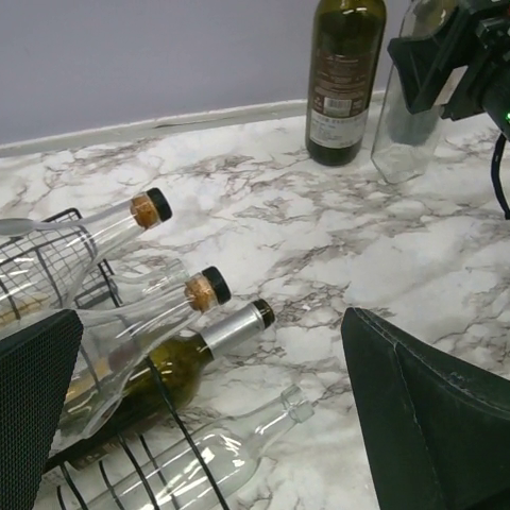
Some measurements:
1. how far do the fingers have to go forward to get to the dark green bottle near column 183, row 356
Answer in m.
0.113 m
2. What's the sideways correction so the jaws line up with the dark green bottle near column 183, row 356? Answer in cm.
left by 3.5 cm
